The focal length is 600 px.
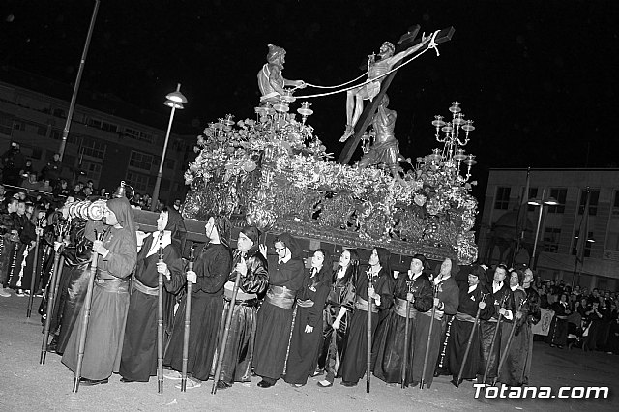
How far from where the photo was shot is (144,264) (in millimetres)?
6383

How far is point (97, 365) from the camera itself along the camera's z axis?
5859 mm

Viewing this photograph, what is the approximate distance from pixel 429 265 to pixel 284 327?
4836mm

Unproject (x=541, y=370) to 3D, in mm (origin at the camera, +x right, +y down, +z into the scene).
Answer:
(4871, 3468, 12562)

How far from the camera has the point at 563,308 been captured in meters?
18.4

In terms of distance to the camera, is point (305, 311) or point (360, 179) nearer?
point (305, 311)

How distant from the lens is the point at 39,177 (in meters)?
15.6

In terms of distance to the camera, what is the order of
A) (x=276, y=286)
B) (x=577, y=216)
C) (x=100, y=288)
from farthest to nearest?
(x=577, y=216) > (x=276, y=286) > (x=100, y=288)

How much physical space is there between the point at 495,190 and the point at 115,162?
29341mm

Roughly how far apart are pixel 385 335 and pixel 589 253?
35.6 m

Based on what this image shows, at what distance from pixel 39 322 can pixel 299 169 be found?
4354 millimetres

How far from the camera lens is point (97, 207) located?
20.3ft

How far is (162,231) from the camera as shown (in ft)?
21.0

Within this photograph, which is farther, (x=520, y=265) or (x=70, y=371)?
(x=520, y=265)

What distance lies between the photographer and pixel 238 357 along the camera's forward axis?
692 centimetres

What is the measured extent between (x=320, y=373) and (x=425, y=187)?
15.1 feet

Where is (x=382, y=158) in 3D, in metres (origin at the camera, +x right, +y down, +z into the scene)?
(1.38, -0.91, 11.32)

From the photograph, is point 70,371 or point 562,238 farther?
point 562,238

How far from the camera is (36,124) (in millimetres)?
39938

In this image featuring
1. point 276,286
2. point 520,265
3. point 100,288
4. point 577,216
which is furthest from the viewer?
point 577,216

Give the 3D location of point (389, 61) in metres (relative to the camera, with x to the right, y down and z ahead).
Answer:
(1.51, -2.73, 11.30)

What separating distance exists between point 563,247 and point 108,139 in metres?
33.3

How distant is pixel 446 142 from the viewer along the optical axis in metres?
12.2
